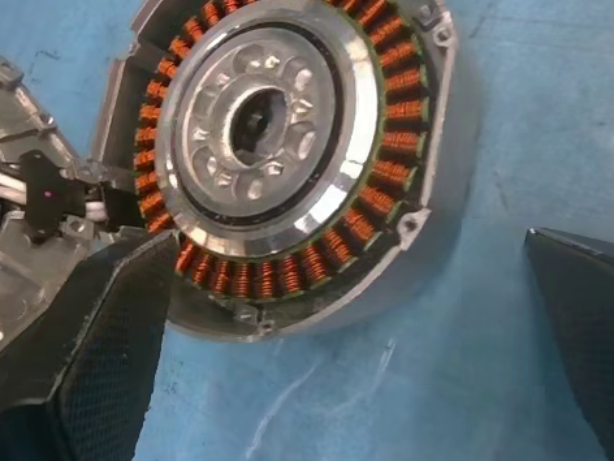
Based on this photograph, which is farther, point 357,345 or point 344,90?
point 357,345

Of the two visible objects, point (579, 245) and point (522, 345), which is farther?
point (522, 345)

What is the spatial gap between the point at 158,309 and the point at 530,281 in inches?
2.94

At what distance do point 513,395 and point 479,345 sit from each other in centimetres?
1.1

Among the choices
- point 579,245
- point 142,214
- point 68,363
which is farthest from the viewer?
point 142,214

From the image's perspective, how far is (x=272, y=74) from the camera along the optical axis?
0.364 ft

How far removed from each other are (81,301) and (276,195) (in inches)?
1.87

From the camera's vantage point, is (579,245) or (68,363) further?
(579,245)

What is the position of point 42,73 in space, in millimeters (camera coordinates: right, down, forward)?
(-112, -66, 208)

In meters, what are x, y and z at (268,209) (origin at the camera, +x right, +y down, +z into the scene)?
(-0.008, -0.004, 0.107)

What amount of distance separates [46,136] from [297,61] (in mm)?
68

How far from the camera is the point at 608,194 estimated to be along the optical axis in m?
0.102

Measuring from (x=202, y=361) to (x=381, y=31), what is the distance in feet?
0.336

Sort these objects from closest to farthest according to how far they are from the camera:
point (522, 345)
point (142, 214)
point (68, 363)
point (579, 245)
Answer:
point (68, 363) < point (579, 245) < point (522, 345) < point (142, 214)

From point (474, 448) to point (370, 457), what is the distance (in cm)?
2.5

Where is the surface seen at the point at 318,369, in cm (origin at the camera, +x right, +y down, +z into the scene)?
(0.3, 3.5, 13.2)

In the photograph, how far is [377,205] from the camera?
97 millimetres

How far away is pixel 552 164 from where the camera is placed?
0.353ft

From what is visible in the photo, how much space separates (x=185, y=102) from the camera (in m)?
0.123

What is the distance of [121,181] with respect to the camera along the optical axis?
13.2cm

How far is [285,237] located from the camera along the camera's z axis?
10.5 centimetres

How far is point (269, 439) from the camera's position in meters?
0.137

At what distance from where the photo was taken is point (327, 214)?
10.1 cm
